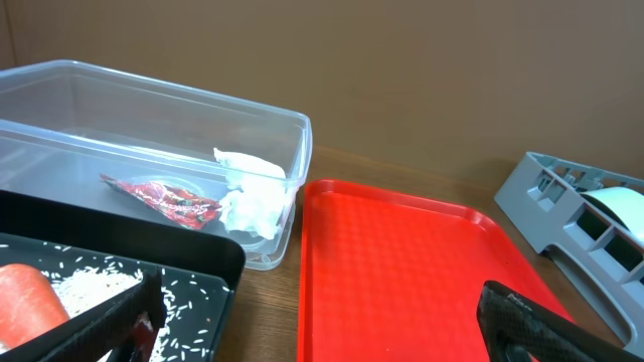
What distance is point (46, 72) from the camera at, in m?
0.365 m from the camera.

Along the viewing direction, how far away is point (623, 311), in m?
0.355 m or so.

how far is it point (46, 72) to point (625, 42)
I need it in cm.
About 81.4 cm.

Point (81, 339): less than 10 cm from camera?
Yes

